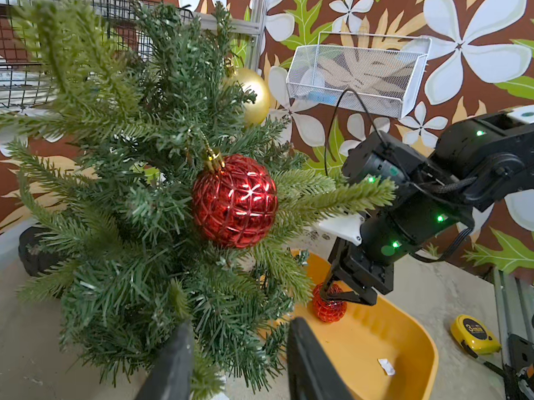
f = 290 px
Prompt: What is the remaining forward travel for the fingers to reach the faceted red ball, in cm?
Response: Around 7.4cm

Prompt: alignment move for the faceted red ball, in cm?
Response: Left 0.3cm and up 0.0cm

